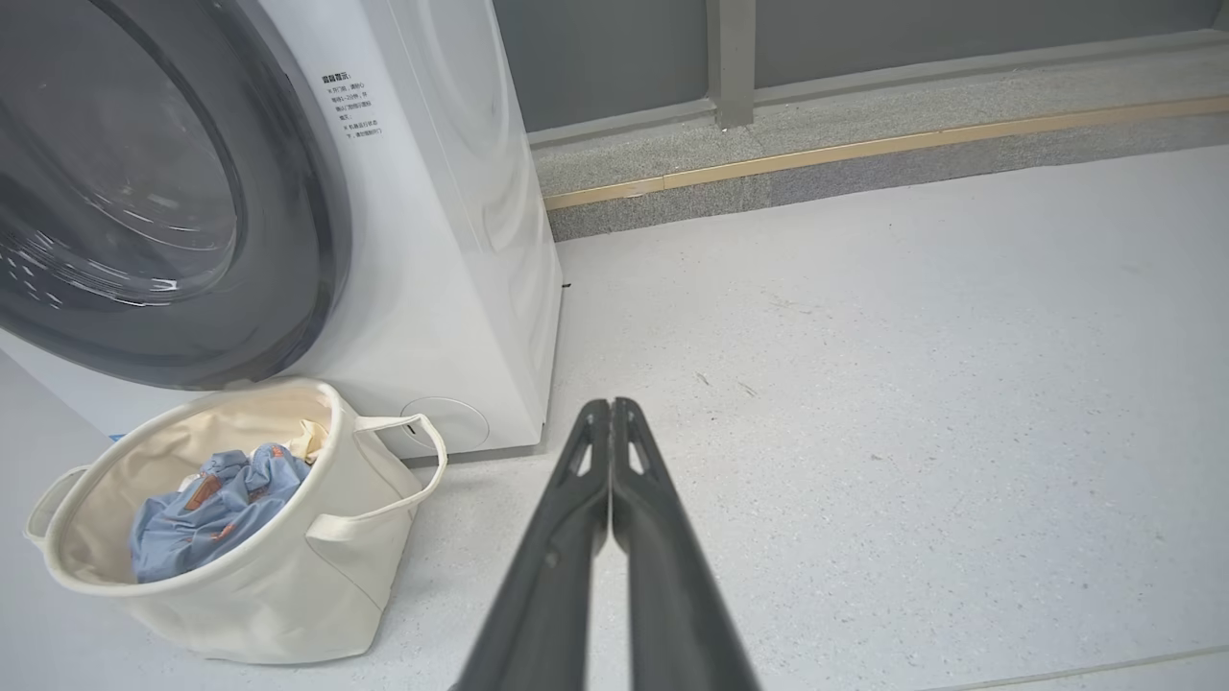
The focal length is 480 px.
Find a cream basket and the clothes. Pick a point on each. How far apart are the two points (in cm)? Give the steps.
Cream basket: pixel (268, 594), depth ≈ 39.5 cm
Clothes: pixel (205, 513), depth ≈ 42.8 cm
Gap in the image plane ≈ 10.0 cm
Depth gap = 42.8 − 39.5 = 3.3 cm
Distance = √(gap in the image plane² + depth gap²) = √(10.0² + 3.3²) = 10.5 cm
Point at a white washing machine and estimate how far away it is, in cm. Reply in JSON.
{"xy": [452, 287], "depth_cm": 47.7}
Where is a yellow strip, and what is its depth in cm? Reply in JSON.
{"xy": [865, 148], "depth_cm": 101.9}
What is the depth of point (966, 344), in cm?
68.4
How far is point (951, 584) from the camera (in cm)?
45.0
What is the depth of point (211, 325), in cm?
47.3
